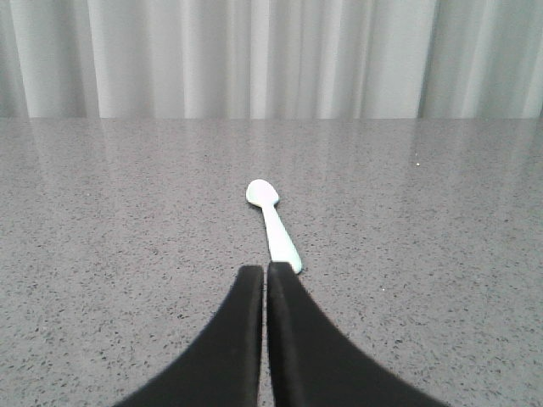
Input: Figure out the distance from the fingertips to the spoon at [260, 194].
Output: approx. 310 mm
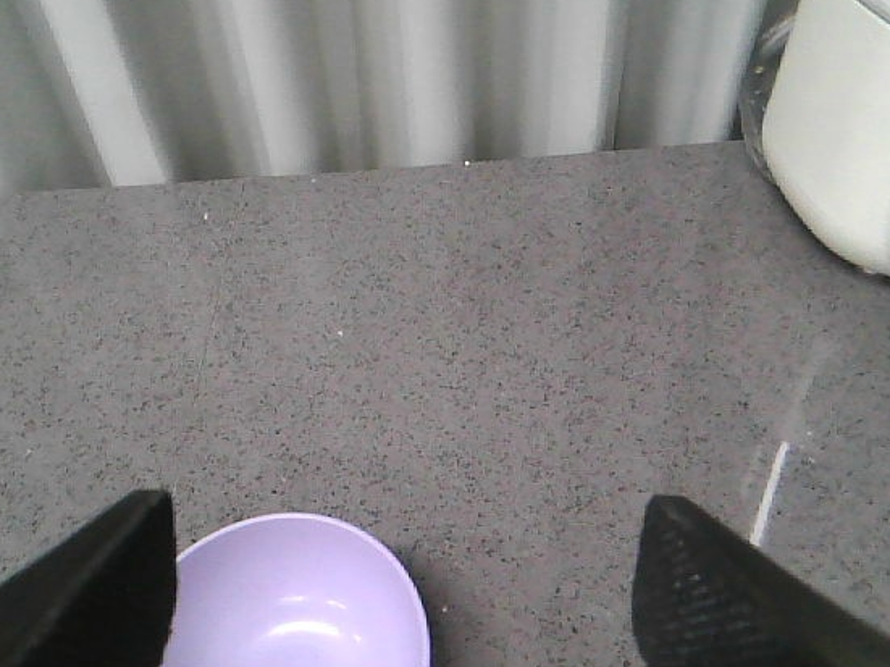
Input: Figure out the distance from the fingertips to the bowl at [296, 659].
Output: approx. 288 mm
